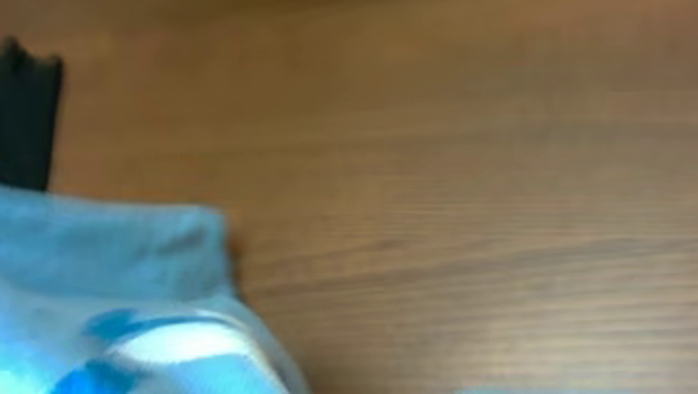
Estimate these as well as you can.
Does the point at (661, 352) lie beyond 7 inches of the camera? (yes/no) yes
Which is closer to the camera if you compare the point at (572, 367) and the point at (203, 289)? the point at (572, 367)
checking depth order, the point at (310, 231) or the point at (632, 315) nearer the camera? the point at (632, 315)
So how far away from us is the point at (654, 334) in this picture in inches? 16 inches
I'd like the distance from the camera to the point at (564, 346). (in inches) 16 inches
